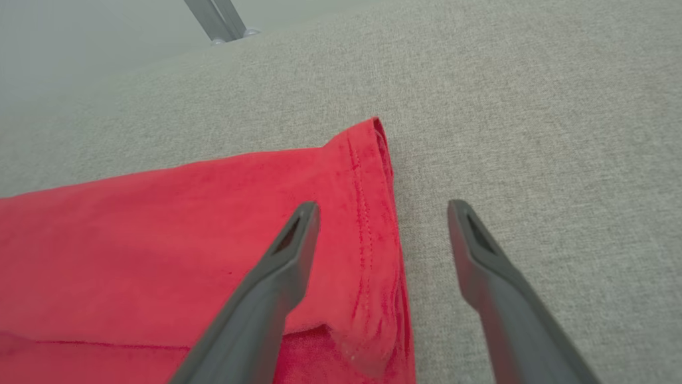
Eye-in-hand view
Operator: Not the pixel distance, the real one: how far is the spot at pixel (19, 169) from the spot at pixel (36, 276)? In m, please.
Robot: About 0.167 metres apart.
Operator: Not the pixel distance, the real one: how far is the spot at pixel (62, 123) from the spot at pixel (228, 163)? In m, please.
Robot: About 0.240 metres apart.
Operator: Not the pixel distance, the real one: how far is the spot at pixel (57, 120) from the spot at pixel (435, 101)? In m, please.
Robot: About 0.356 metres apart.
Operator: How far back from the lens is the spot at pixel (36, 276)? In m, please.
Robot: Estimated at 0.183 metres.
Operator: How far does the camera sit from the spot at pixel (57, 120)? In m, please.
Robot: 0.327 metres from the camera.
